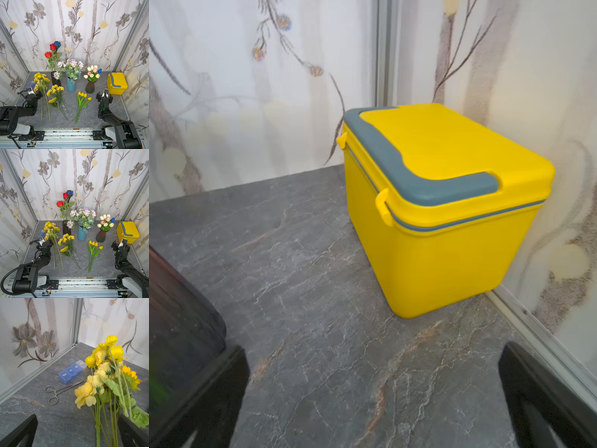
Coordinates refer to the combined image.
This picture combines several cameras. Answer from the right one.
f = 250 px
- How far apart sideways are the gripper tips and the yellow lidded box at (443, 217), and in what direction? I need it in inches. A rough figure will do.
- Roughly 2 in right for the yellow lidded box at (443, 217).
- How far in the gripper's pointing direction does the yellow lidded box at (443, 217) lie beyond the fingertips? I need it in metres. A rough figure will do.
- About 0.12 m along the axis.
